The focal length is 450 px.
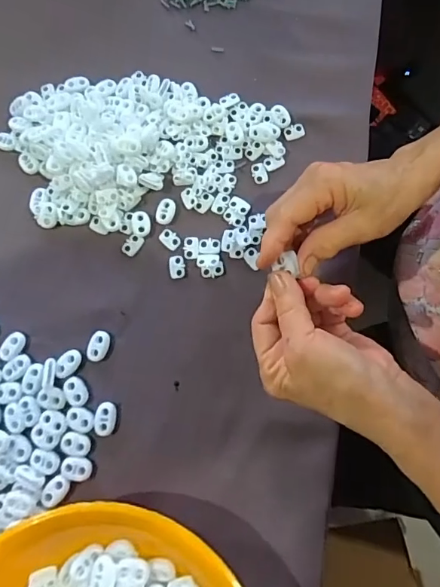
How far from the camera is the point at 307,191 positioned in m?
0.288

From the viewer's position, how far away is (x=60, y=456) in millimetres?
403

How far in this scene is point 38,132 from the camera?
0.398 m

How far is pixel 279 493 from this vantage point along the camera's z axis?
0.375 metres

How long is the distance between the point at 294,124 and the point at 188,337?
20.3cm

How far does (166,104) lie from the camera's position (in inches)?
15.26

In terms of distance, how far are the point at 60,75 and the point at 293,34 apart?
0.767 feet

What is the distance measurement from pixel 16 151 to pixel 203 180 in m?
0.177

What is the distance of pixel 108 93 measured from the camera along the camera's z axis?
1.310 feet

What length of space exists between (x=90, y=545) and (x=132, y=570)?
0.036m

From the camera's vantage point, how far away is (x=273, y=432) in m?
0.375

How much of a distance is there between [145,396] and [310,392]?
159mm

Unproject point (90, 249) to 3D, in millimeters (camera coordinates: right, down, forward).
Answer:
(-109, -47, 408)

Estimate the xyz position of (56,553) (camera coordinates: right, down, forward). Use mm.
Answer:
(-105, 161, 386)

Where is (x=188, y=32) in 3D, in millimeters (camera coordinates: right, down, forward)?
(-33, -262, 398)

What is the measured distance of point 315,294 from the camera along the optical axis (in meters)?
0.310

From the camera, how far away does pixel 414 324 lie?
1.259 feet

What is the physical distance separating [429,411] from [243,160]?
0.779ft
